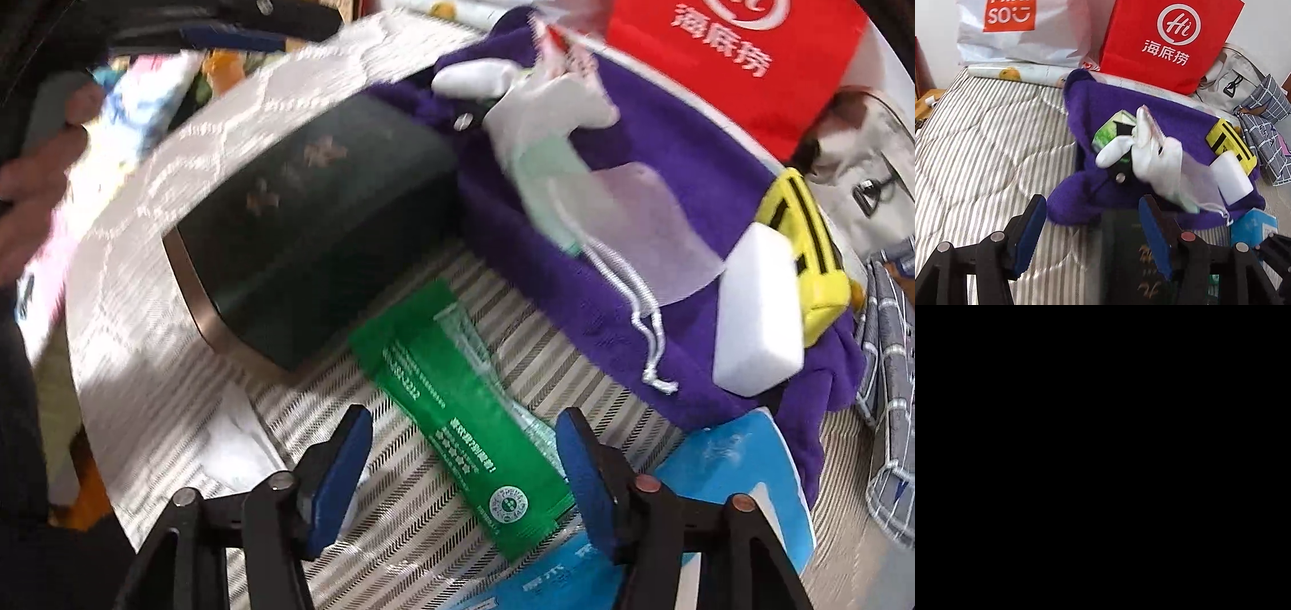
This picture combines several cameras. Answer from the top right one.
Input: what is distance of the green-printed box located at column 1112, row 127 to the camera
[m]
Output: Around 0.263 m.
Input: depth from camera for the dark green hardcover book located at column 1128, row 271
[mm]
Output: Around 135 mm.
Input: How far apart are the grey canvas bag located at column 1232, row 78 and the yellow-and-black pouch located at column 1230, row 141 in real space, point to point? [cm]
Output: Around 21.1 cm.
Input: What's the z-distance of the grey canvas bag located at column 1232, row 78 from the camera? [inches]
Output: Around 14.7 in.
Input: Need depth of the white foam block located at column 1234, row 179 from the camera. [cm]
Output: Around 26.0 cm.
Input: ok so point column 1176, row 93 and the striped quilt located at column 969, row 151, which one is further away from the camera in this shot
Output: Point column 1176, row 93.
